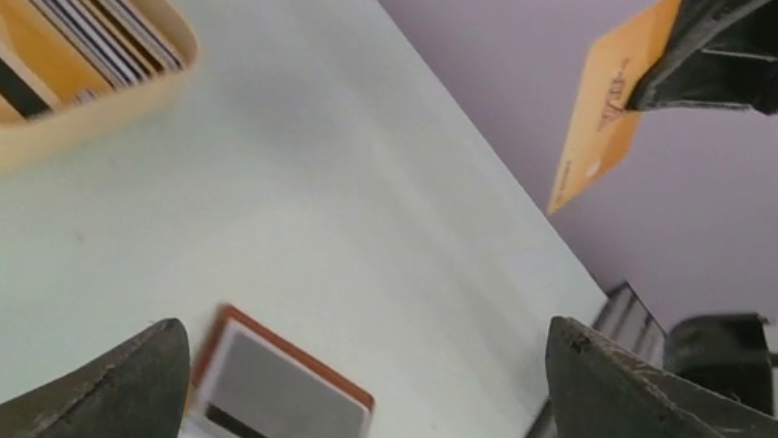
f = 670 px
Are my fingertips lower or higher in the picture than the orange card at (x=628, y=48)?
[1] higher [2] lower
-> [2] lower
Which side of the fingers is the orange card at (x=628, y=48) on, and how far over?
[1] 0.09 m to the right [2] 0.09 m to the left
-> [1] 0.09 m to the right
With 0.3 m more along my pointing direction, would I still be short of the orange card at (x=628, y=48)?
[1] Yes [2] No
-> [2] No
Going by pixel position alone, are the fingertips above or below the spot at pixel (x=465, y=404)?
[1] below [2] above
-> [2] above
